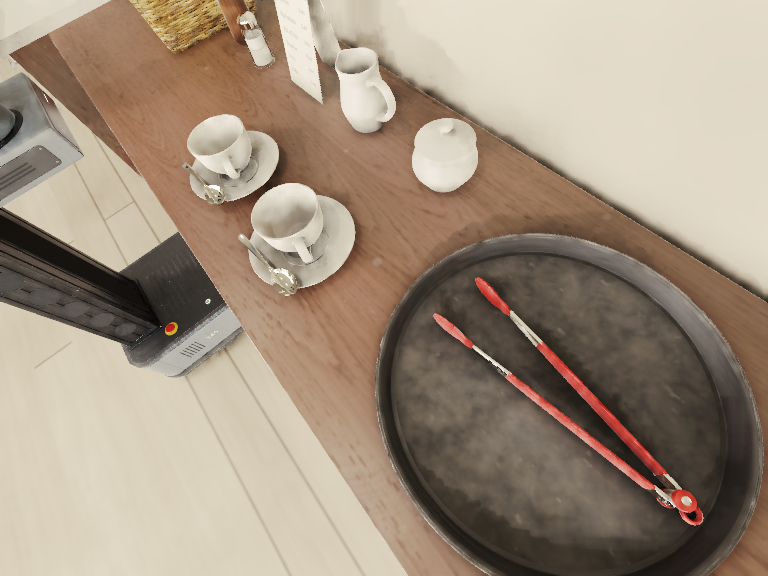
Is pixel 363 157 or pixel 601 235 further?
pixel 363 157

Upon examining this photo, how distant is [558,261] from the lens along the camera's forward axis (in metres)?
0.417

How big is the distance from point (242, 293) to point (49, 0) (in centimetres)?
124.1

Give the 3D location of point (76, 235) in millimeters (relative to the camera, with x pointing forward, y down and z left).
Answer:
(1856, -283, 1657)

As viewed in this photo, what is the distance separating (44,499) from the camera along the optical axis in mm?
1282

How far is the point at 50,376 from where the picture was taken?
4.935ft

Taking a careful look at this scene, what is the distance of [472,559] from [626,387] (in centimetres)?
22.1

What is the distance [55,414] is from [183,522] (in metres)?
0.765

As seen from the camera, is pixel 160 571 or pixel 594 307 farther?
pixel 160 571

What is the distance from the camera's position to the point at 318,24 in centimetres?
56.1

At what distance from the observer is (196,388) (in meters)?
1.385

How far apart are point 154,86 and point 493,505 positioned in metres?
0.937

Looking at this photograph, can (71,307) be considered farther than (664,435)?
Yes

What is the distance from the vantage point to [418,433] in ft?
1.172

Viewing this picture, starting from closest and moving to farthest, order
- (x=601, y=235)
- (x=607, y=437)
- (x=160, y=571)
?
(x=607, y=437) → (x=601, y=235) → (x=160, y=571)

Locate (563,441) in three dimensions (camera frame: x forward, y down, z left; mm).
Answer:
(336, 150, -175)

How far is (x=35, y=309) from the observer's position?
3.012 ft

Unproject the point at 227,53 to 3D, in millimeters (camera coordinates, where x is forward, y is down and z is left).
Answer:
(731, -497, 332)

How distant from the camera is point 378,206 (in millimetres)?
498

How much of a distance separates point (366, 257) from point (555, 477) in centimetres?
31.9

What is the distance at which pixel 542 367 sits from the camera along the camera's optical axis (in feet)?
1.207

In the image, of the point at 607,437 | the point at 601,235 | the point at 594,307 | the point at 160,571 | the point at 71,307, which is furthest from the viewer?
the point at 160,571

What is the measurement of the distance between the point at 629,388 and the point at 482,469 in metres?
0.170
